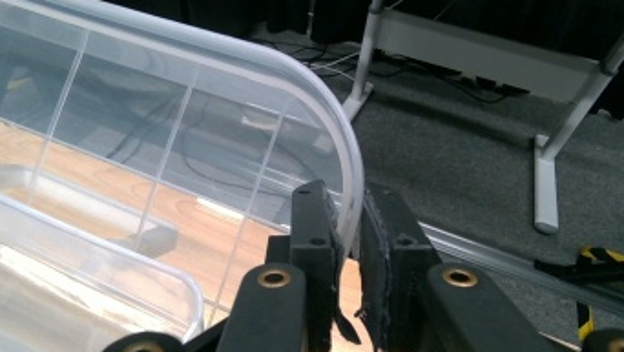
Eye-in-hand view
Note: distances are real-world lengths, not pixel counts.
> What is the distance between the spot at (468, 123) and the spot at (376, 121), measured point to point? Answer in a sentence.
A string stretched from the spot at (468, 123) to the spot at (376, 121) would measure 0.39 metres.
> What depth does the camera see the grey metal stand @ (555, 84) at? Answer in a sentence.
In this image, the depth of the grey metal stand @ (555, 84) is roughly 1.35 metres.
